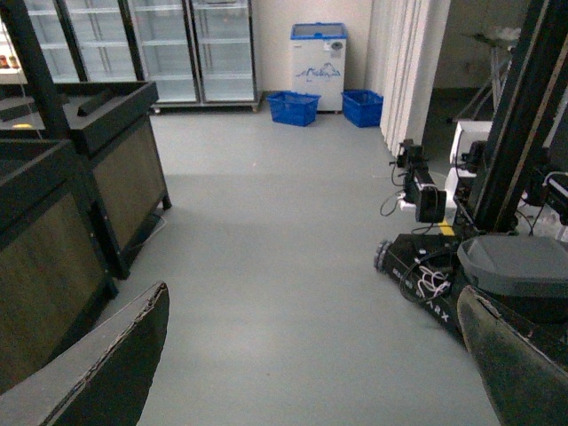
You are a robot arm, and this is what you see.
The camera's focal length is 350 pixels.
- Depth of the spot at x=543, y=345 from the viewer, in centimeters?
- Around 7.3 centimeters.
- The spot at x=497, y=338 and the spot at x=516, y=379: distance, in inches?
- Estimated: 0.4 inches.
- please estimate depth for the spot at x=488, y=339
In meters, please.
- Its depth is about 0.086 meters.
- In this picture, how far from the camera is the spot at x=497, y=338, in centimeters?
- Somewhere near 8.3 centimeters.
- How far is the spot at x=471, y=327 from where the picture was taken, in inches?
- I'd estimate 3.7 inches.
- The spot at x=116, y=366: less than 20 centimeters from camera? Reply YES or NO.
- YES
